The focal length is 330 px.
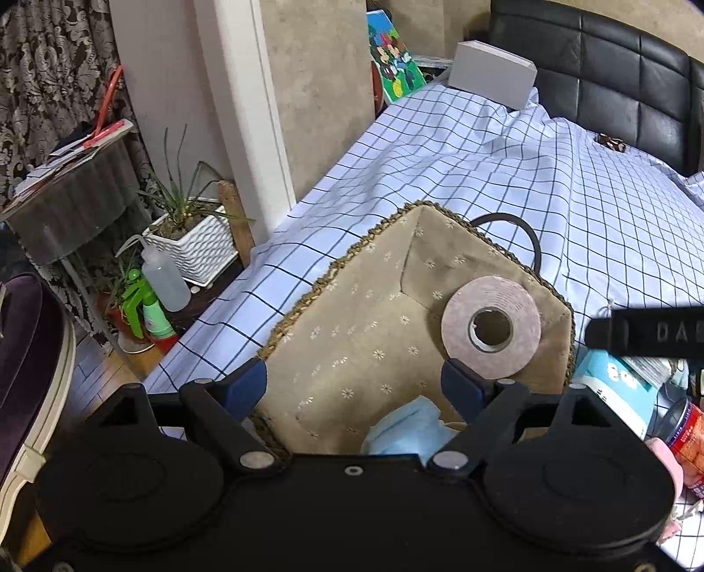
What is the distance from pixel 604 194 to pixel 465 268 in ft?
1.43

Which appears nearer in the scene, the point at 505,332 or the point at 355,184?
the point at 505,332

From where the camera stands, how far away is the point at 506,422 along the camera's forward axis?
0.07m

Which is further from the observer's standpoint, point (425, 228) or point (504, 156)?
point (504, 156)

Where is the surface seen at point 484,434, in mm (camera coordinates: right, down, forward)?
(30, 34, 66)

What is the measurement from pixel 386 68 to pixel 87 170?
0.69 meters

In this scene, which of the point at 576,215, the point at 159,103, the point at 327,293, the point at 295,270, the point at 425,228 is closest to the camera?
the point at 327,293

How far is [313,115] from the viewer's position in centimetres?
51.8

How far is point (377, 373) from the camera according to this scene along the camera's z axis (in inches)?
10.53

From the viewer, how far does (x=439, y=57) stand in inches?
36.69

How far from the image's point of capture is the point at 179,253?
49.0cm

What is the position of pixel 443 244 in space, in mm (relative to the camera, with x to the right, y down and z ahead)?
(78, -37, 280)

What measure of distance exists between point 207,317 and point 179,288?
0.21m

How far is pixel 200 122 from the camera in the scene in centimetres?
43.8

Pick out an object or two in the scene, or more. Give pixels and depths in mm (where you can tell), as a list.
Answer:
- red can [686, 435]
- tan fabric-lined basket [352, 334]: 266 mm
- blue face mask [406, 431]: 194 mm

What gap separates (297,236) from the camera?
0.37 metres

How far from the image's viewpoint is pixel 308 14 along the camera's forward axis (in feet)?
1.32

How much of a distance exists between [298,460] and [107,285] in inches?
35.79
